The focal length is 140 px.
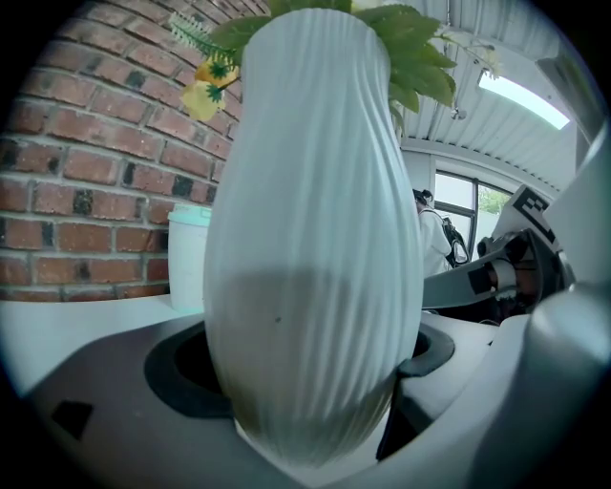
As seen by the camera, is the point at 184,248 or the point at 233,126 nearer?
the point at 184,248

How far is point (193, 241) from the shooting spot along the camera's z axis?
203mm

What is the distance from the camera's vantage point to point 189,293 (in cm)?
21.3

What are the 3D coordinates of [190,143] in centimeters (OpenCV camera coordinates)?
(-24.9, -21.3, 22.2)

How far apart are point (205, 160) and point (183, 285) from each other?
272 millimetres

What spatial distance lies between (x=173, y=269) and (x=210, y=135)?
0.996ft

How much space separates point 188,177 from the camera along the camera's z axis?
24.4 cm

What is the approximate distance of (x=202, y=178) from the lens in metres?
0.274

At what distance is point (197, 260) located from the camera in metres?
0.214

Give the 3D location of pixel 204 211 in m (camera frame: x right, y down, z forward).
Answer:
(-0.169, -0.052, 0.207)

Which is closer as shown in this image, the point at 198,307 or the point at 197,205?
the point at 198,307

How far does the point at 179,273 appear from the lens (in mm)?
198

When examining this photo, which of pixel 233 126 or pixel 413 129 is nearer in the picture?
pixel 233 126

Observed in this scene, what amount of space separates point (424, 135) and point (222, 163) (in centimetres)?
307.1

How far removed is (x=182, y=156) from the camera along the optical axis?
218mm

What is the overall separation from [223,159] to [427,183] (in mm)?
2779

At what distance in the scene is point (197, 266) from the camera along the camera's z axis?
0.708ft

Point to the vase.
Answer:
(310, 239)
